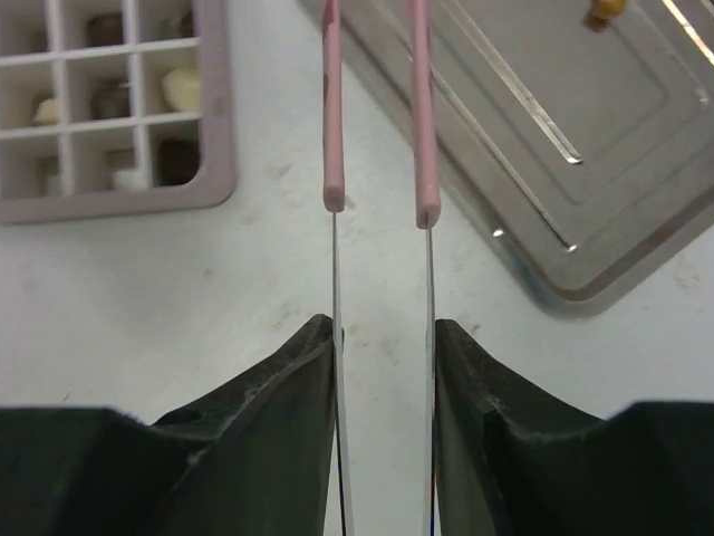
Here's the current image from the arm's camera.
Along the camera's viewing axis, the spot at pixel (363, 359) is 0.338m out.
From where the picture was taken, the spot at pixel (220, 154) is about 0.308m away.
Measured from the camera, the spot at pixel (443, 265) is 0.339m away.
Along the camera's viewing axis, the spot at pixel (201, 200) is 0.330m out.
The camera depth at the spot at pixel (557, 163) is 0.337m.
From the viewpoint of this photo, the spot at pixel (674, 325) is 0.326m away.
From where the picture was taken, the spot at pixel (471, 438) is about 0.074m away.
The straight-line distance between the spot at pixel (443, 265) and the spot at pixel (557, 163) is 0.110m.
